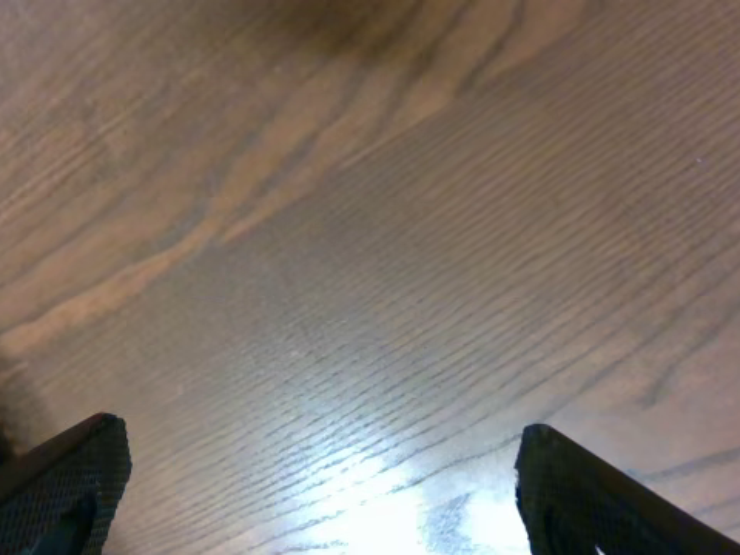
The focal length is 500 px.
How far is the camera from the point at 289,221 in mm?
259

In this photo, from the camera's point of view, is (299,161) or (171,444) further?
(171,444)

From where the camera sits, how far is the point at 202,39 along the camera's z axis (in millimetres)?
250

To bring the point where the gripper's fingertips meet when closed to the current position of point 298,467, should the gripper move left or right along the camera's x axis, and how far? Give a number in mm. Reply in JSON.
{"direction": "left", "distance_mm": 30}

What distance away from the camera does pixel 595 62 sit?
0.805ft

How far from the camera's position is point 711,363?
0.258 metres

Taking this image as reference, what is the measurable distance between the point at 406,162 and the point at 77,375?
22.0cm

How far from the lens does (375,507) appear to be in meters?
0.275

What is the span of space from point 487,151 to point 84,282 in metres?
0.229

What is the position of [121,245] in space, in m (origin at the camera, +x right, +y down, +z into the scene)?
(-0.138, -0.018, 0.264)

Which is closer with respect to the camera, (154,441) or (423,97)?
(423,97)

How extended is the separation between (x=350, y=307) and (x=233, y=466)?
113mm

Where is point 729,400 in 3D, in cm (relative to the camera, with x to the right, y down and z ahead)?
(17.4, 5.9, 26.0)

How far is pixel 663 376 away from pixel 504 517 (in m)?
0.107

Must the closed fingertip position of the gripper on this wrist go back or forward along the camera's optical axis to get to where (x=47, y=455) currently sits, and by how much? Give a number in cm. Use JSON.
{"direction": "back", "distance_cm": 2.2}

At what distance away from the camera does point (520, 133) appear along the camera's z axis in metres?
0.250

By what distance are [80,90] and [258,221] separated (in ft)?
0.400

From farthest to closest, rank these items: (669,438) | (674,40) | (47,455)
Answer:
(669,438) > (674,40) > (47,455)

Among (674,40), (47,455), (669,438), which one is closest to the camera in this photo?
(47,455)

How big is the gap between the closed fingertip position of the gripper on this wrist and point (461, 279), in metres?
0.177

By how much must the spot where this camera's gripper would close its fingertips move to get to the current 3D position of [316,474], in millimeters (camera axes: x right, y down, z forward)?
(-20, 74, 180)

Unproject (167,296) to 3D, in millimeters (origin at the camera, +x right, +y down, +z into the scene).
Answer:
(-112, 11, 267)

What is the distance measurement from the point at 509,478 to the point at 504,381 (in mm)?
52

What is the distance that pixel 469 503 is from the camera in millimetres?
272

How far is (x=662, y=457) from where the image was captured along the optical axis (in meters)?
0.265

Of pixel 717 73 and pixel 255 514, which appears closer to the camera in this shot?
pixel 717 73

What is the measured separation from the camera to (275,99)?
0.828 ft
